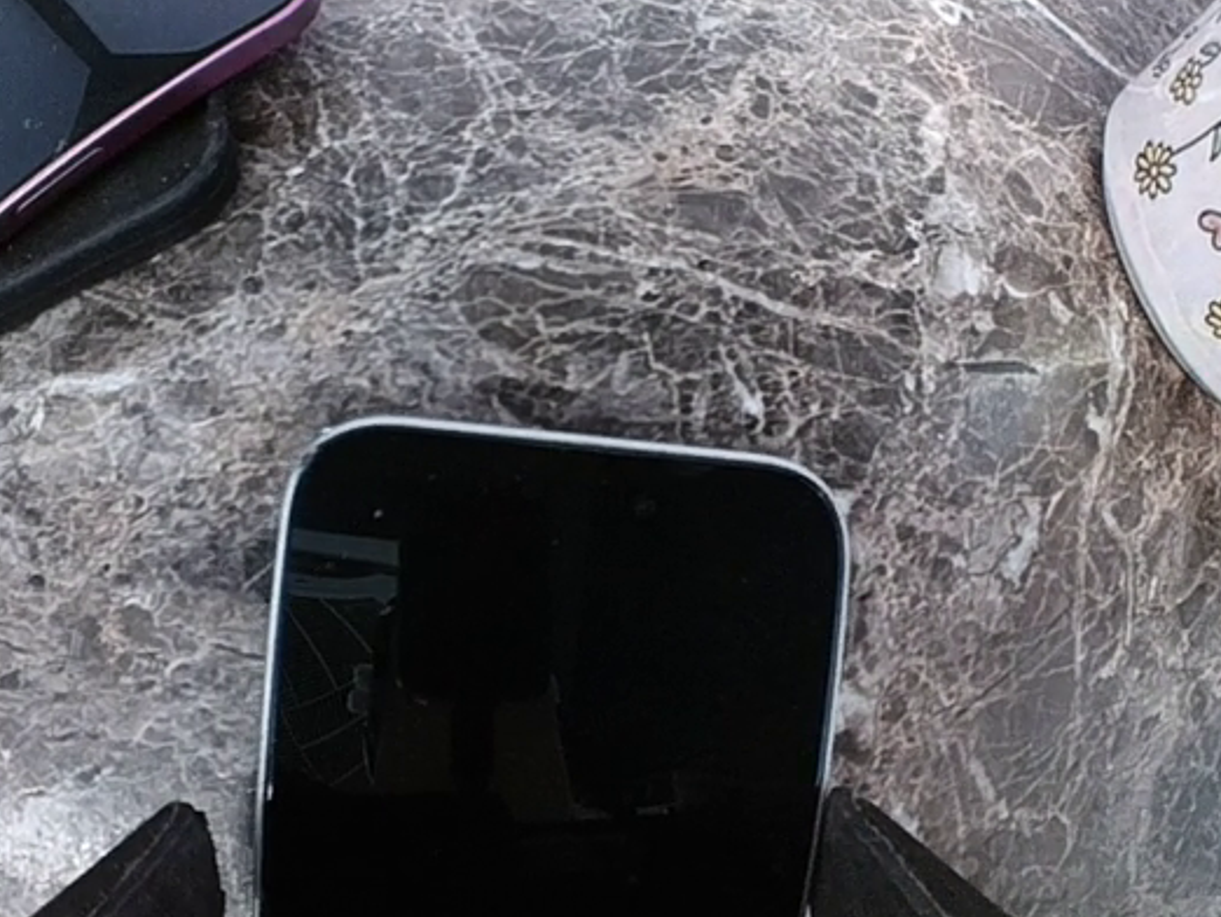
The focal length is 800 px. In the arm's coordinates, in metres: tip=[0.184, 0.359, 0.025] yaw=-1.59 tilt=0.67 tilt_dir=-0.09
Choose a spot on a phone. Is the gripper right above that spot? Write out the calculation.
Phone: at (548, 658)
Going straight down, the gripper lands at: (513, 837)
Gap right in the picture ≈ 0.005 m
Gap up in the picture ≈ 0.026 m
Picture right, in the arm's axes = (cos(yaw), sin(yaw)) = (cos(-1.59), sin(-1.59)) = (-0.019, -1.000)
Picture up, in the arm's axes = (-sin(yaw), cos(yaw)) = (1.000, -0.019)
Move = gap right × picture right + gap up × picture up = 0.005 × (-0.019, -1.000) + 0.026 × (1.000, -0.019) = (0.026, -0.005) m
Goal = tip + move = (0.184, 0.359) + (0.026, -0.005) = (0.210, 0.354) m
Distance to move = √(0.026² + (-0.005)²) = 0.026 m
Lined up (within 0.02 m)? 0.026 ≥ 0.02, so no
